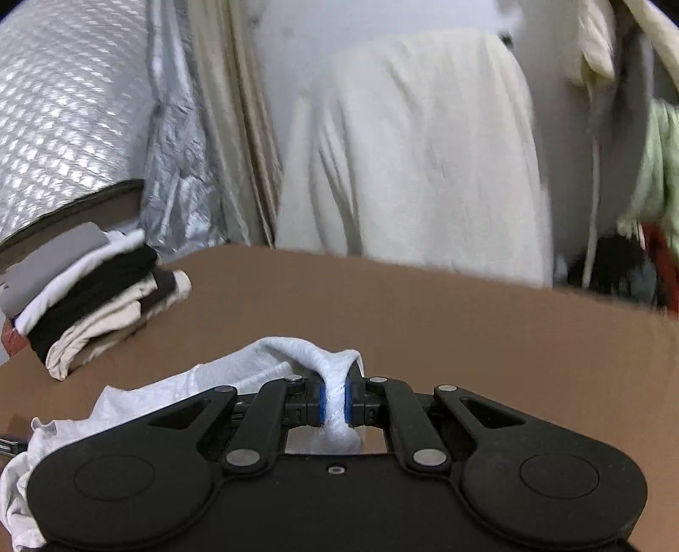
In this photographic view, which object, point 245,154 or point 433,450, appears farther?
point 245,154

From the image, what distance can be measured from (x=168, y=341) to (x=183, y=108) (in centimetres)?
95.2

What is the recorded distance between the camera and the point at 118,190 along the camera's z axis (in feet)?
2.72

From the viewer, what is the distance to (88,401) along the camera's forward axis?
343mm

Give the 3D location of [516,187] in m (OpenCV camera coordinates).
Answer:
(0.414, -0.234, 0.574)

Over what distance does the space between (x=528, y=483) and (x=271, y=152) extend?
1339mm

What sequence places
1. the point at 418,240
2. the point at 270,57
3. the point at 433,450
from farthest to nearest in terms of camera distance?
1. the point at 270,57
2. the point at 418,240
3. the point at 433,450

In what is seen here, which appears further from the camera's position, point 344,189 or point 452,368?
point 344,189

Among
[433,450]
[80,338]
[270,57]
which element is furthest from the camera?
[270,57]

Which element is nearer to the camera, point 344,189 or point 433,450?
point 433,450

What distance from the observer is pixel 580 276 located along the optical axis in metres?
0.64

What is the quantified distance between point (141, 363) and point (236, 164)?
945mm

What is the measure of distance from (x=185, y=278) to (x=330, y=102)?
1.810 feet

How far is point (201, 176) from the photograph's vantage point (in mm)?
1071

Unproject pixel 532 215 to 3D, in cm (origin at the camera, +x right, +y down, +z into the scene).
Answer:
(45.6, -17.5, 57.9)

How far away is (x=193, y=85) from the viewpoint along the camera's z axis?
94.3cm

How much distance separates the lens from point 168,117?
937 mm

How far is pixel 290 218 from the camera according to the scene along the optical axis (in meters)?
0.93

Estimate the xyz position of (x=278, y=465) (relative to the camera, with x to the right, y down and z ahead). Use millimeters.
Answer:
(-9, 34, 56)

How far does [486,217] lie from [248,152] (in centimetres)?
94.9

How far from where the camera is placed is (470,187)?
60.1 centimetres

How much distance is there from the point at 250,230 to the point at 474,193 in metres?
0.88

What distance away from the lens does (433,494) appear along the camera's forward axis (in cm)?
4.6
